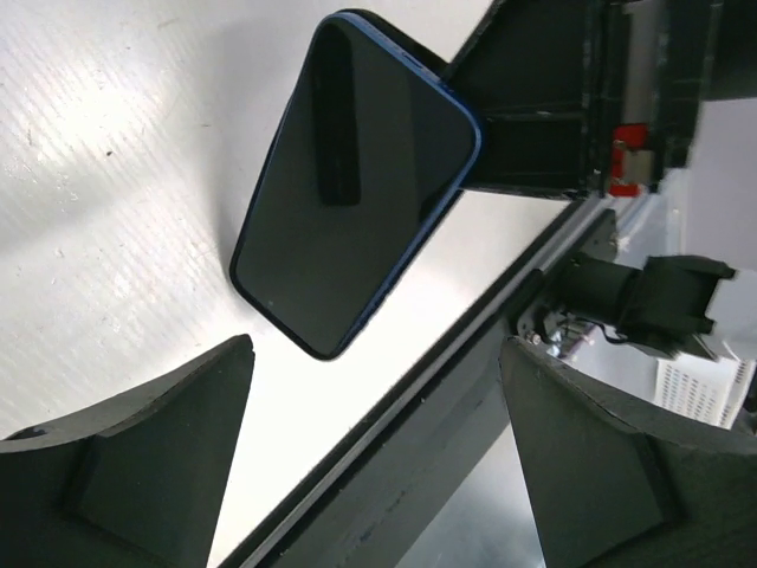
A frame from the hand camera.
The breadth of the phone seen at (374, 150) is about 2.9 inches.
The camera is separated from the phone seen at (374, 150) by 6.5 inches.
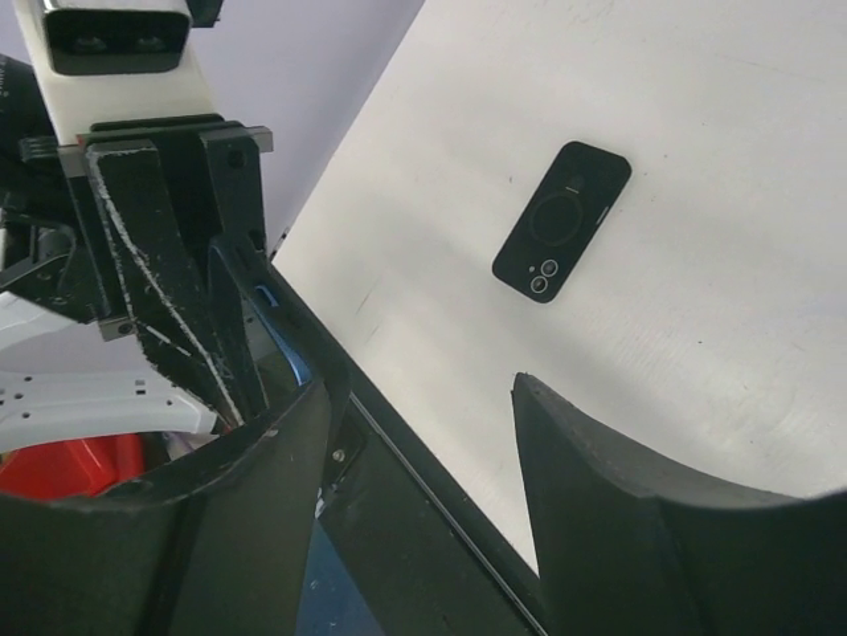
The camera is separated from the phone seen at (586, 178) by 18.6 inches.
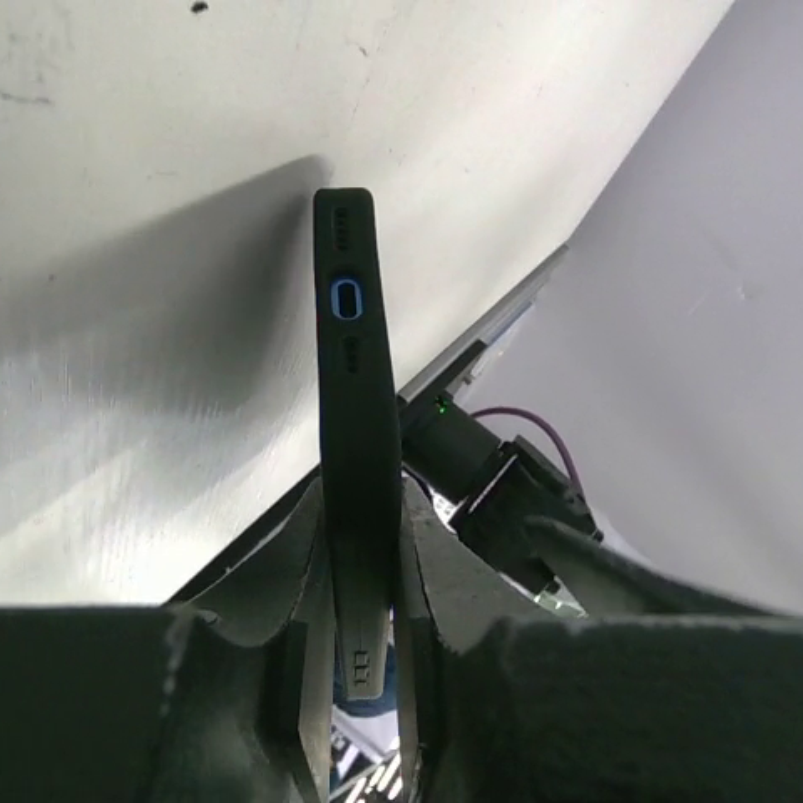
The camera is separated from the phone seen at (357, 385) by 4.2 inches.
